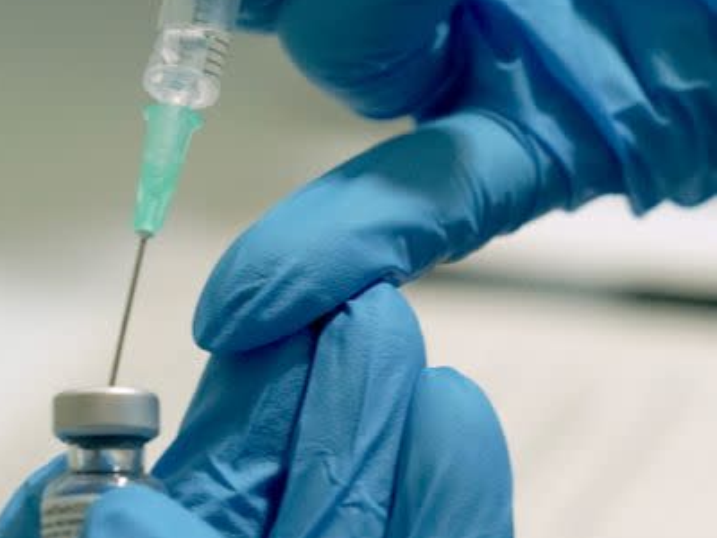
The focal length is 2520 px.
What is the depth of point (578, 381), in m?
0.481
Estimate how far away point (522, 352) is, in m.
0.491
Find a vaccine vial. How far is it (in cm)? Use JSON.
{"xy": [74, 494], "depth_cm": 30.8}
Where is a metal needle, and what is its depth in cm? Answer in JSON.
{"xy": [128, 305], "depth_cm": 32.8}
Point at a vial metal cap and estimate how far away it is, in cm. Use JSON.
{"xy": [106, 413], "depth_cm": 30.1}
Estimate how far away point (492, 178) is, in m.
0.356
